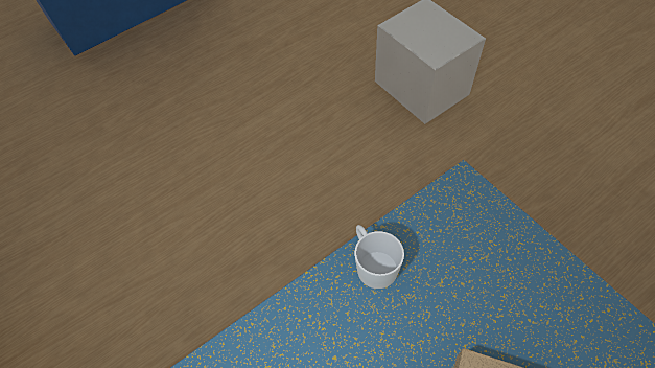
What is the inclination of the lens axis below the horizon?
56°

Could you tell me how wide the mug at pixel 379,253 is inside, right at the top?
8.7 cm

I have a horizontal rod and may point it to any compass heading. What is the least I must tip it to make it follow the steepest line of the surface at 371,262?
0°

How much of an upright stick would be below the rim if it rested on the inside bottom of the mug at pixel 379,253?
7.4 cm

